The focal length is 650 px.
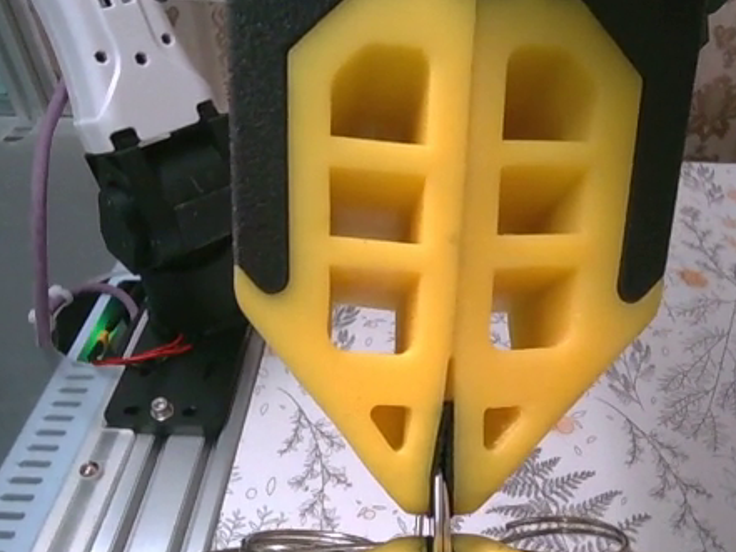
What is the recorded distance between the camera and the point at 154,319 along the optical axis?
0.44m

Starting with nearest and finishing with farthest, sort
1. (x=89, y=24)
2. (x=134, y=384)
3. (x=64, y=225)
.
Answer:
1. (x=89, y=24)
2. (x=134, y=384)
3. (x=64, y=225)

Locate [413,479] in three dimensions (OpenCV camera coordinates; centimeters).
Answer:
(0.6, 2.6, 8.1)

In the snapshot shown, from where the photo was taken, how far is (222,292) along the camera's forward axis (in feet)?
1.37

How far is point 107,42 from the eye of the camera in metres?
0.34

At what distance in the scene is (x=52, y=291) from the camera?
48.2 cm

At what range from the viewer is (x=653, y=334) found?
1.439ft

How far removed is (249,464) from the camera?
374 millimetres

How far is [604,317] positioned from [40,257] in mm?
332

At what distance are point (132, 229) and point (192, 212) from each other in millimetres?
33

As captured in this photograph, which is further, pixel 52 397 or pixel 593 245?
pixel 52 397

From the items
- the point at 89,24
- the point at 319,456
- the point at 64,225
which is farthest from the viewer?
the point at 64,225

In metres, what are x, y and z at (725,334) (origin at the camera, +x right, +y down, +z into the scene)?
(0.252, 0.041, 0.436)

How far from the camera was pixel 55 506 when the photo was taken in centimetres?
35.9

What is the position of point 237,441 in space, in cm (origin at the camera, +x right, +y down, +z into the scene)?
(-7.7, 9.8, 38.8)

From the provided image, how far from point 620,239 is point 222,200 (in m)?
0.32

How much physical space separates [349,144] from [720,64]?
2.268ft

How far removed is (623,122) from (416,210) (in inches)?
1.07

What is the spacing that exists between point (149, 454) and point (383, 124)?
1.140 feet

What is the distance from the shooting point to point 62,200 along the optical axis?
0.59 metres

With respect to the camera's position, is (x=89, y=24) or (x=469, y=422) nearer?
(x=469, y=422)

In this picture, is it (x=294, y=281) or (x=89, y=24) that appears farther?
(x=89, y=24)

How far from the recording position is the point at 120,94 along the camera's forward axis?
34.4cm
